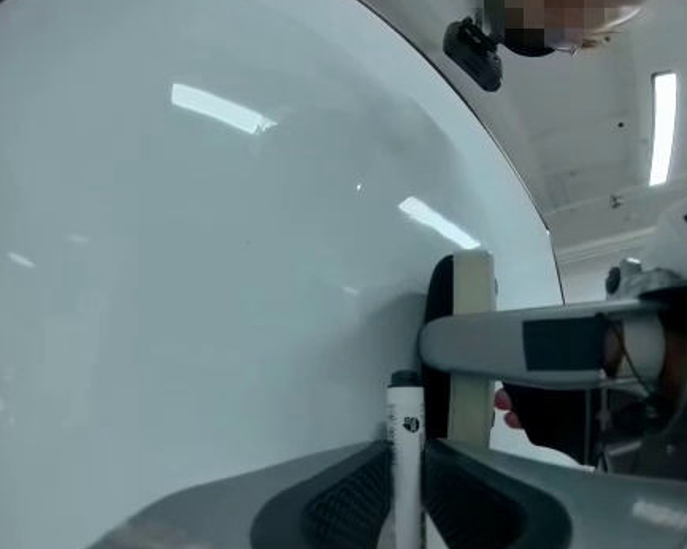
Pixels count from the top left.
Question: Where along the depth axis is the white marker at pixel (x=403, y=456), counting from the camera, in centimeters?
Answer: 8.6 cm

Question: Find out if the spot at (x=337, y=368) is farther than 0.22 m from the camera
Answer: no

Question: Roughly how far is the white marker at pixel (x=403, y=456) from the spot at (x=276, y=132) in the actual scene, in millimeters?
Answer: 175 mm

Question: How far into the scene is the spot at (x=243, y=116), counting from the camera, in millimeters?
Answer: 116 mm

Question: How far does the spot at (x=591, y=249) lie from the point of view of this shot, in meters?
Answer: 1.980 m

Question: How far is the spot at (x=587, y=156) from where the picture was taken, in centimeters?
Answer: 167.5 cm

